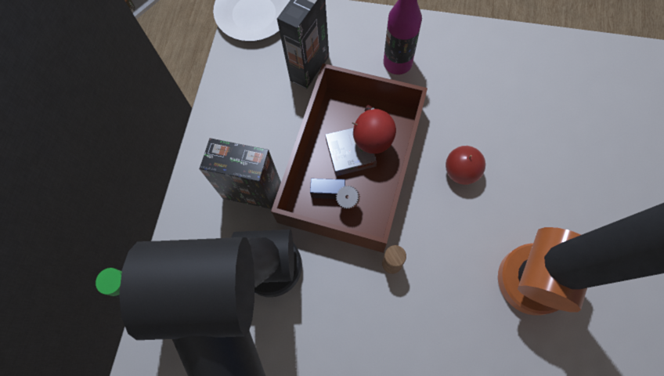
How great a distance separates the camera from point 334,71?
0.916m

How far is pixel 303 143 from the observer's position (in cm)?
89.9

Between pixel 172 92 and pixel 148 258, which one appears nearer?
pixel 148 258

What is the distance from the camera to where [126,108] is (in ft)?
4.285

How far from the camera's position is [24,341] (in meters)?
1.050

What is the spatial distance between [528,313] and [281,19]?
63.7 cm

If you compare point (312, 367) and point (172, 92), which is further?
point (172, 92)

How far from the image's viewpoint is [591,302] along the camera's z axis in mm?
828

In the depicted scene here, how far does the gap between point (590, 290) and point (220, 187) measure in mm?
658

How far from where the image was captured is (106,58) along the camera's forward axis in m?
1.179

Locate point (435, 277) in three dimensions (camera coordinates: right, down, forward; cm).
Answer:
(18.1, 15.6, 85.1)

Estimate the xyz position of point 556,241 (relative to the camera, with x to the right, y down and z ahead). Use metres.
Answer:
(0.328, 0.078, 0.715)

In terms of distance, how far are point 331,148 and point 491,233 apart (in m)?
0.326

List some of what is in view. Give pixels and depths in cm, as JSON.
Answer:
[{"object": "gear", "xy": [344, 194], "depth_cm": 85.1}, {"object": "cylinder", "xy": [394, 259], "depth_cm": 79.1}, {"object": "box", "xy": [304, 39], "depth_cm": 84.8}]

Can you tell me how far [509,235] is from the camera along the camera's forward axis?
0.871 m

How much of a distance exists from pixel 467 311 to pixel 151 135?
1069mm

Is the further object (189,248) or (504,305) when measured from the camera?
(504,305)

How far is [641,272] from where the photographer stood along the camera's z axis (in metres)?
0.532
